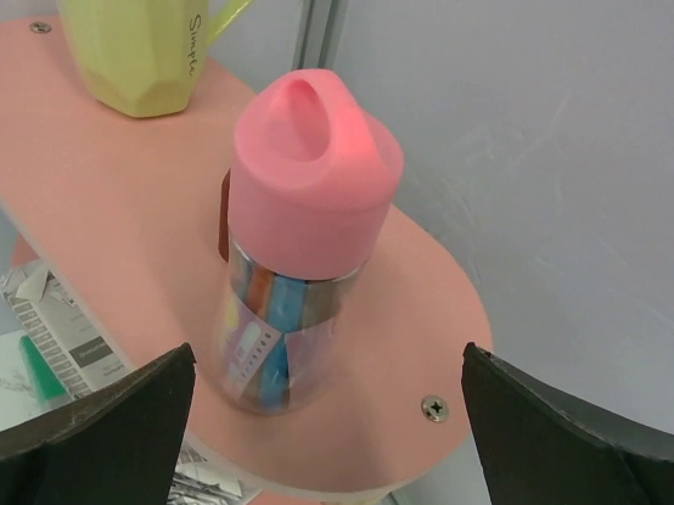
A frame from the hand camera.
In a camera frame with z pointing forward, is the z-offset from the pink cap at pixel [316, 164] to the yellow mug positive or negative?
positive
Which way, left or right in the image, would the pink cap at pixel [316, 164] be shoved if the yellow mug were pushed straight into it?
right
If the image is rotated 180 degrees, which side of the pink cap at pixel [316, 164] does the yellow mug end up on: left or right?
right
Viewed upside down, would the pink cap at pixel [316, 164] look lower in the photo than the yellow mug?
no
